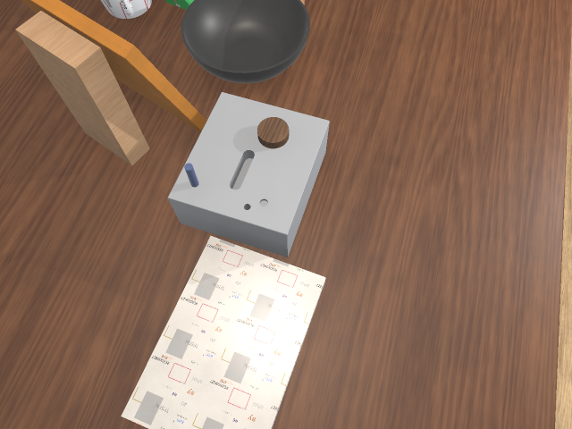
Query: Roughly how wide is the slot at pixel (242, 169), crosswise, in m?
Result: about 0.012 m
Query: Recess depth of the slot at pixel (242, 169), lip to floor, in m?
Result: about 0.016 m
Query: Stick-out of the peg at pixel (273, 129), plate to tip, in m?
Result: about 0.011 m
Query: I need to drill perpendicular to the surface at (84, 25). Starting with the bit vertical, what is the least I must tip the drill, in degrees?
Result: about 20°
